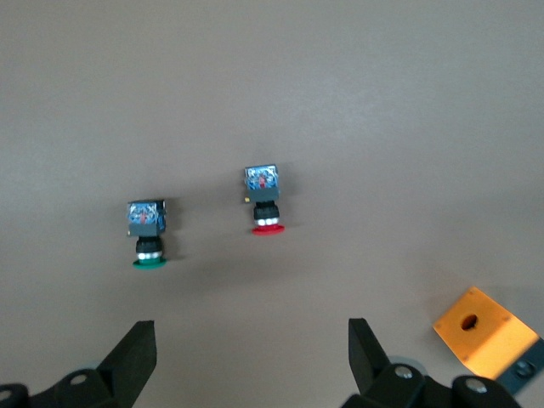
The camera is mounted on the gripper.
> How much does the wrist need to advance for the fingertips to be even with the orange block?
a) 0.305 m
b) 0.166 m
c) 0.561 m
b)
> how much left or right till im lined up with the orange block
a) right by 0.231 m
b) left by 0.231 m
a)
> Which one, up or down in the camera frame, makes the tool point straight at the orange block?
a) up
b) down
b)
